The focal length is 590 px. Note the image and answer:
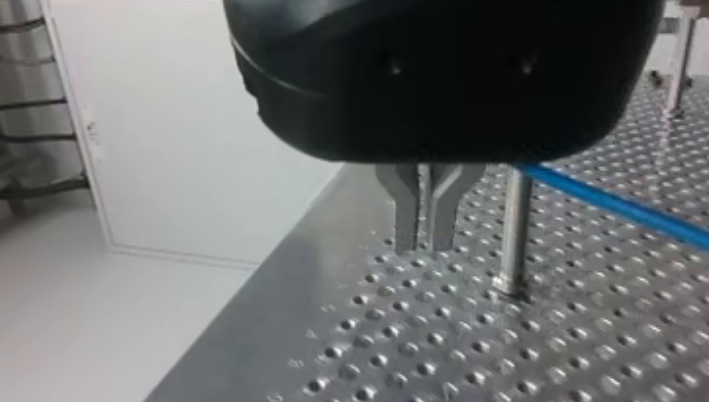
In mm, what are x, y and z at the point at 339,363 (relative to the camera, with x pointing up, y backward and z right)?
(-68, -248, -6)

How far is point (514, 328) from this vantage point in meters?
0.265

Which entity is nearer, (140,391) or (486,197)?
(486,197)

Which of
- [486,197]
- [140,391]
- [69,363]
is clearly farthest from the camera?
[69,363]

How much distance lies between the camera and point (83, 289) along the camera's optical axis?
5.040 feet

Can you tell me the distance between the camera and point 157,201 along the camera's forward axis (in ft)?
5.169

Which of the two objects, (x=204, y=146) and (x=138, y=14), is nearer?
(x=138, y=14)

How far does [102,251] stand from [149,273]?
20.6 centimetres

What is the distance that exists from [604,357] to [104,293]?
147.4 cm

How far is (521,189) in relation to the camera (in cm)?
26.8

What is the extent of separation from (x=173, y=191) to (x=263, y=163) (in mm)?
282

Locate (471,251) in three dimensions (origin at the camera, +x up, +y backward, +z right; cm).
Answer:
(-2.8, -32.7, 6.5)

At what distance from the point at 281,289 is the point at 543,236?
0.153 meters

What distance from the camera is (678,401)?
0.220 meters

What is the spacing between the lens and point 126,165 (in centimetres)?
155.5

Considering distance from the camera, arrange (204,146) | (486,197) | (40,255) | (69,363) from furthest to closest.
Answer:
(40,255) → (204,146) → (69,363) → (486,197)

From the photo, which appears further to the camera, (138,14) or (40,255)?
(40,255)

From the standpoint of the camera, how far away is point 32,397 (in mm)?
1201

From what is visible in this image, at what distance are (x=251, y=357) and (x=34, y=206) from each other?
1.959 m

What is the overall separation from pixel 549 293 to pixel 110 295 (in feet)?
4.640

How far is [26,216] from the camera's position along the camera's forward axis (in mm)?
1926

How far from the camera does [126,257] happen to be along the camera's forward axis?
1667mm

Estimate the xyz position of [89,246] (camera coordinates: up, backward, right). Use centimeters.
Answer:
(-12.9, -173.6, -75.6)
